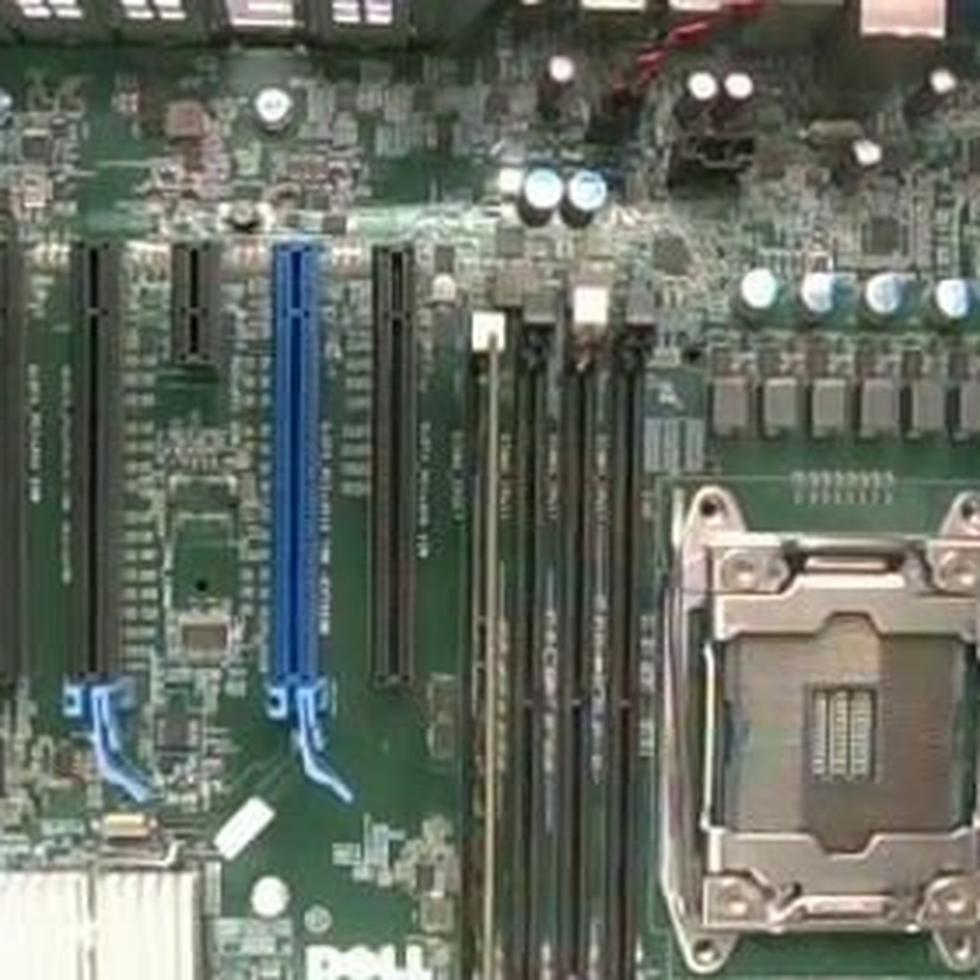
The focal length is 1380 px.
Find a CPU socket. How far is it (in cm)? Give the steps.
Pixel: (838, 708)
Endpoints: (836, 931), (841, 535)
Span in pixels = sqrt((841 - 836)^2 + (931 - 535)^2) = 396 px
Real span ≈ 8.3 cm
Distance = focal length * real span / span in pixels = 1380 * 8.3 / 396 = 28.9 cm
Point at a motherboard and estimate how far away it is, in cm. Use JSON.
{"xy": [502, 470], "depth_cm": 28.8}
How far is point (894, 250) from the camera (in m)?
0.292
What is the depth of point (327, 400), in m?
0.289
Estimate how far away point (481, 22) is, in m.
0.287
